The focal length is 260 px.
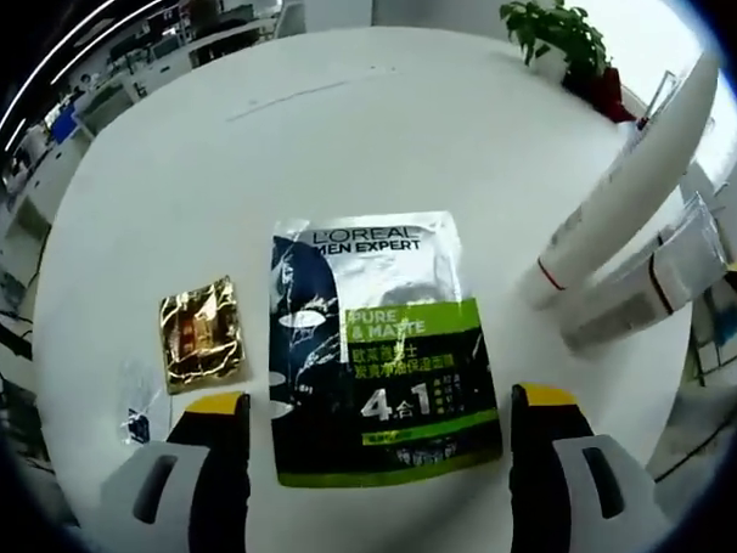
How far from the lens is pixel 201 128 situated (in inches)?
9.51

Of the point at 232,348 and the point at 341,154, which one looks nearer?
the point at 232,348

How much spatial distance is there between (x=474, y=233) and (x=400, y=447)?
142 mm

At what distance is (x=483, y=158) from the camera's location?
8.22 inches

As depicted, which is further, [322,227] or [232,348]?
[322,227]

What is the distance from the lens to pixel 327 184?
0.608 ft

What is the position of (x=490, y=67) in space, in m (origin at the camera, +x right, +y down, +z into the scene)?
(0.280, -0.482, 0.397)

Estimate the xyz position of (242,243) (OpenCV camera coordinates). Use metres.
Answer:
(-0.086, -0.022, 0.161)

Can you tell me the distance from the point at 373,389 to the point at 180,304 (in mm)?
135

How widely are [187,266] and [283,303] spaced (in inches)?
3.37

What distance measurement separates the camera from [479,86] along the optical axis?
1.018ft

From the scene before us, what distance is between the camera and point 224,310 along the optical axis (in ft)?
0.46

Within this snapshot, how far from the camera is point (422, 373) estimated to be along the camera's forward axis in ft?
0.40

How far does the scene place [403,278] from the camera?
148 millimetres

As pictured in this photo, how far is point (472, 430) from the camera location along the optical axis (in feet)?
0.36

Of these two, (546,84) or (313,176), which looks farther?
(546,84)

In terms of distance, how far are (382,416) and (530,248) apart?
153mm

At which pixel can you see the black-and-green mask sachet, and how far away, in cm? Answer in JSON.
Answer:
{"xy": [380, 345], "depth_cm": 13.0}

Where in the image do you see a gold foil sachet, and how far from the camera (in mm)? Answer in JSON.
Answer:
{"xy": [200, 334], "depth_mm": 131}

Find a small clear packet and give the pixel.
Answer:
(136, 408)
